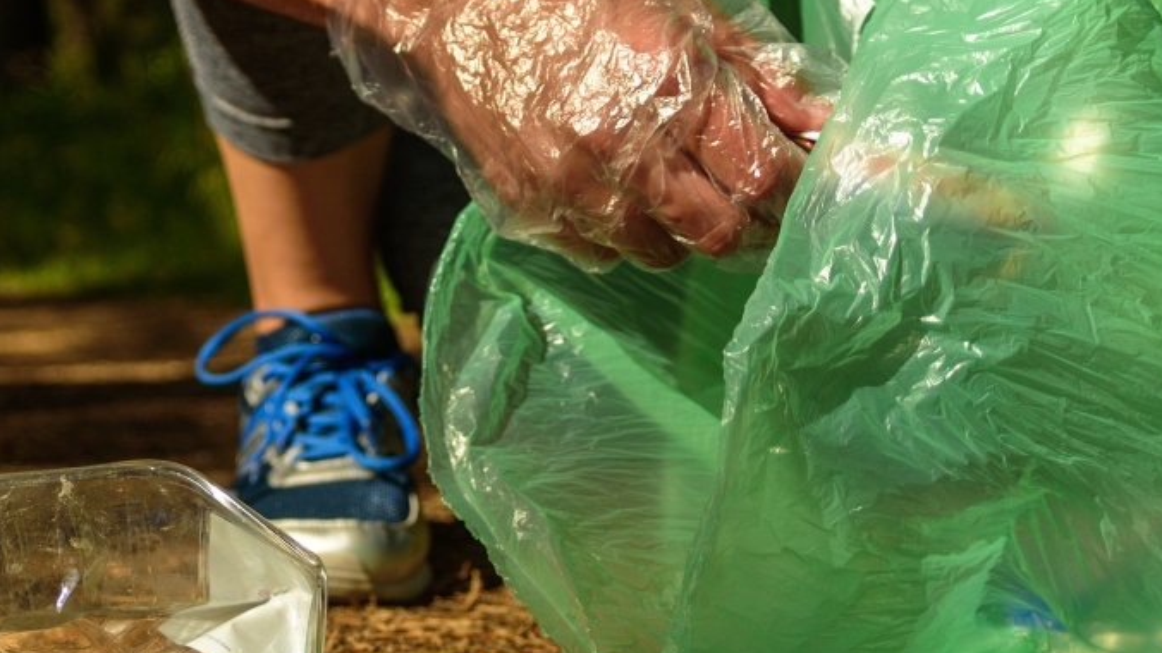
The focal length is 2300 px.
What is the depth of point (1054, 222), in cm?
72.6
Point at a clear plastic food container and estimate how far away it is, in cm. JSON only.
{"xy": [23, 628], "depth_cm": 79.0}
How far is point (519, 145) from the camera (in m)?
0.76
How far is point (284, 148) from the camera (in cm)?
100.2
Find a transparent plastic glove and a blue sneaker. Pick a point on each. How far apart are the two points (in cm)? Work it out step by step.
Transparent plastic glove: pixel (581, 71), depth ≈ 74.3 cm
Blue sneaker: pixel (332, 444), depth ≈ 95.3 cm
Gap across the image ≈ 16.6 cm
Depth gap = 95.3 - 74.3 = 21.0 cm
Distance = √(gap across the image² + depth gap²) = √(16.6² + 21.0²) = 26.8 cm
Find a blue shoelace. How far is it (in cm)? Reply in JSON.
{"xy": [315, 397], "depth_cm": 97.4}
